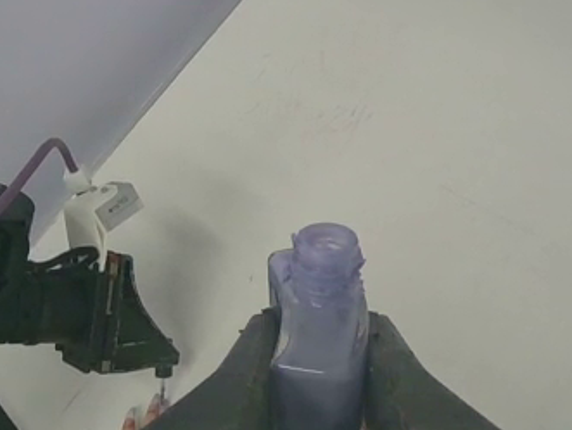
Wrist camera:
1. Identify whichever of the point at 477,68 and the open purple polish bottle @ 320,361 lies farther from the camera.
the point at 477,68
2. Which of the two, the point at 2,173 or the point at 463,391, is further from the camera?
the point at 2,173
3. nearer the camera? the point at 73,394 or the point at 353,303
the point at 353,303
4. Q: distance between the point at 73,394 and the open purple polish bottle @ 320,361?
roughly 64.4 centimetres
